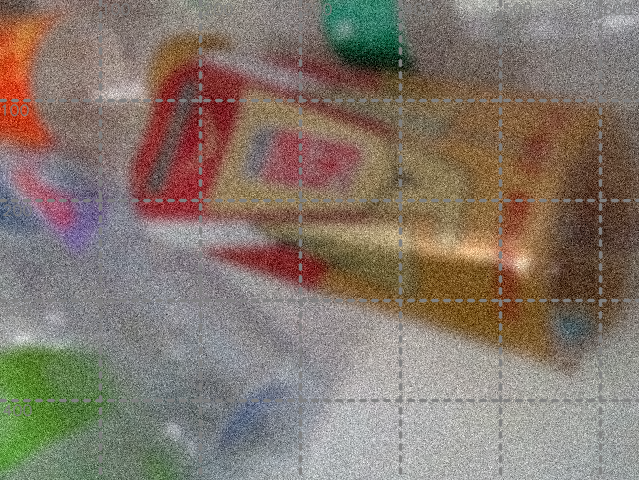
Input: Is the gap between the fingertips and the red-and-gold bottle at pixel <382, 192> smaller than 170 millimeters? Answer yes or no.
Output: Yes.
